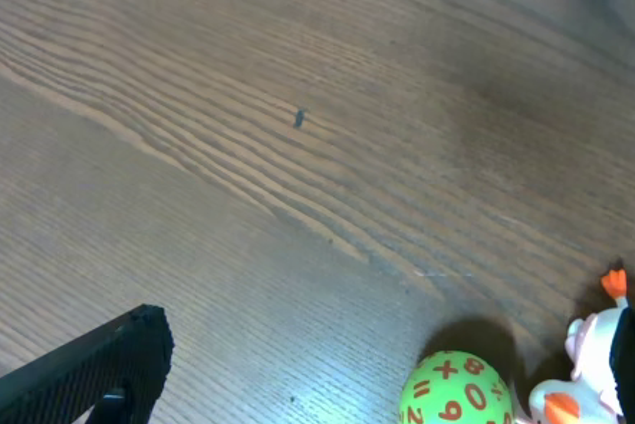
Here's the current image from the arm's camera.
How far must I translate sideways so my jaws align with the green ball at (454,394)? A rough figure will do.
Answer:
right 4cm
how far ahead of the gripper tips is the green ball at (454,394) along its axis
A rough figure will do.
Answer:
10cm
For alignment with the green ball at (454,394), how much vertical motion in the tool frame does the gripper need? A rough figure will do.
Answer:
down 15cm
